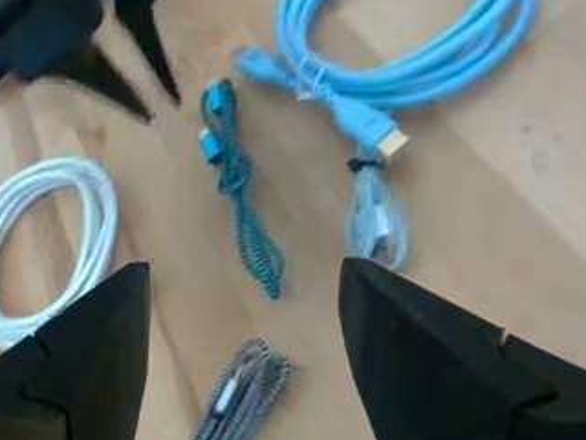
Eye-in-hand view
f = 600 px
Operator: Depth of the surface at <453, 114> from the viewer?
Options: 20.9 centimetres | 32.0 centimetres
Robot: 32.0 centimetres
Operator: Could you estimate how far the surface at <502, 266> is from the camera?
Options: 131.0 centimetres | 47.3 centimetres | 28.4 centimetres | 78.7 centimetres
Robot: 28.4 centimetres
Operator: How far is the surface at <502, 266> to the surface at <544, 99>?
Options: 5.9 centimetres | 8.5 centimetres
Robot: 8.5 centimetres
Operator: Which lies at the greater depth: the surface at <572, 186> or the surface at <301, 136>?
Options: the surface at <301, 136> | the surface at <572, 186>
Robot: the surface at <301, 136>
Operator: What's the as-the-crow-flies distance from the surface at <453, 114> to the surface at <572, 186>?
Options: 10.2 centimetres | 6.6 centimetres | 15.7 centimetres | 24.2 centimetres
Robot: 6.6 centimetres
